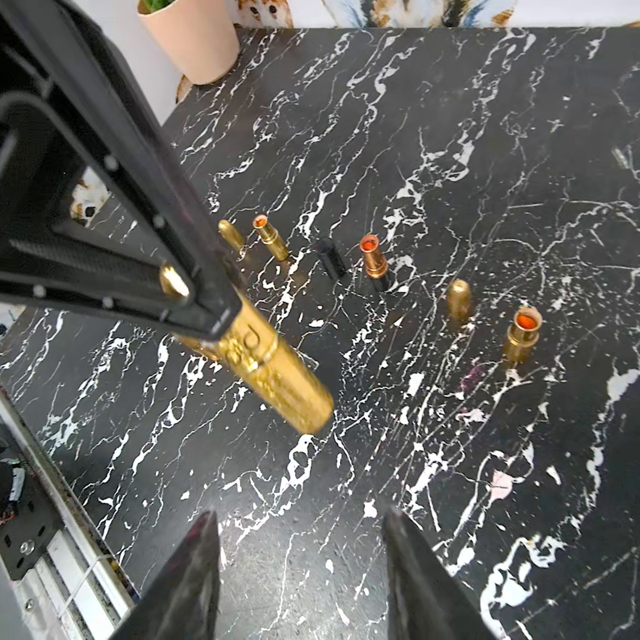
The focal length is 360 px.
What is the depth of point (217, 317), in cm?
9.8
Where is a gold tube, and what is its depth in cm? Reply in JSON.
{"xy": [270, 236], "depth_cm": 38.7}
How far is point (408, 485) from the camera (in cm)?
28.3
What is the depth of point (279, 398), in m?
0.115
